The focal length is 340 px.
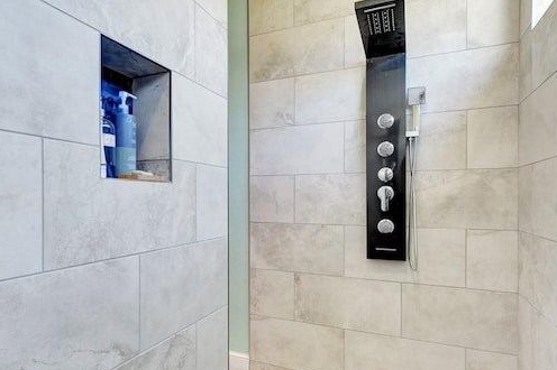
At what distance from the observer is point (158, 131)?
37.4 inches

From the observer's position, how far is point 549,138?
1.29m

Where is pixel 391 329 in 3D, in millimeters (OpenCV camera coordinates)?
(563, 732, 1761)

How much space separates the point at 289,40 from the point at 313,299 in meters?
1.46

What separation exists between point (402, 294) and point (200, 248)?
1.15 m

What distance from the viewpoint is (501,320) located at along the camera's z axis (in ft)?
5.30

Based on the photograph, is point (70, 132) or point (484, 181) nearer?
point (70, 132)

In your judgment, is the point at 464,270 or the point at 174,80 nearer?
the point at 174,80

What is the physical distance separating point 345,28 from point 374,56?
24cm

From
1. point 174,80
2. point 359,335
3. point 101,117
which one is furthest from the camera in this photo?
point 359,335

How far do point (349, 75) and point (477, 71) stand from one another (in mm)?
571

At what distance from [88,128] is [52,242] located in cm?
24

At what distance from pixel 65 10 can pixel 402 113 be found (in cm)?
149

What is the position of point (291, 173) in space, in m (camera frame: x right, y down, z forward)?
(0.07, -0.06, 1.96)

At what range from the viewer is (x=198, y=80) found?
1.07 meters

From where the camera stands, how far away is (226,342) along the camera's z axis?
3.95 feet

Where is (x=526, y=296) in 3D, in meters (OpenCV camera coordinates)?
(1.02, 0.47, 1.50)

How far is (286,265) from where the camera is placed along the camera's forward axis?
196 cm

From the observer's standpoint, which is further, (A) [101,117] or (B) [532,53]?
(B) [532,53]

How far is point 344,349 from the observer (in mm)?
1831

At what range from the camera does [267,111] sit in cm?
204

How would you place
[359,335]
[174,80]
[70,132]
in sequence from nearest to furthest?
1. [70,132]
2. [174,80]
3. [359,335]

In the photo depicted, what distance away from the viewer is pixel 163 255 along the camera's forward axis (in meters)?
0.91
